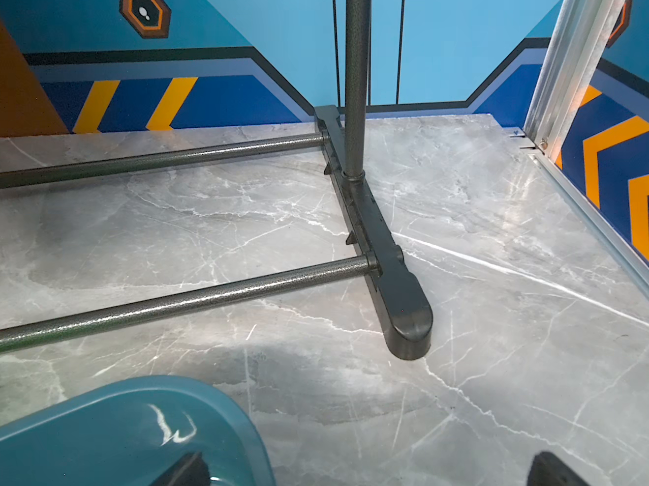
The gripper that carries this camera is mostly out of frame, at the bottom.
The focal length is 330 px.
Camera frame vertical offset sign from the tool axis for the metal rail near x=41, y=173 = up
